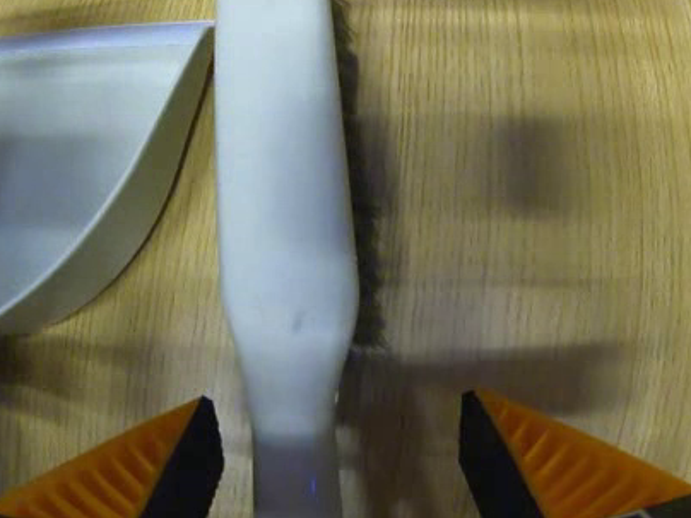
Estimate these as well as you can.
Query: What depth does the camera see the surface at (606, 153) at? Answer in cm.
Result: 16.3
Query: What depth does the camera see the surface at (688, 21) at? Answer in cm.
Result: 16.2
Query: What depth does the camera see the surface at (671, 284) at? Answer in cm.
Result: 15.6
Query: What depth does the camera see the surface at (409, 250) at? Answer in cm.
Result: 16.7
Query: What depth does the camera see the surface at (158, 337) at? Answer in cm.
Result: 17.1
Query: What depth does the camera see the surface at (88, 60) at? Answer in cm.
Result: 18.3
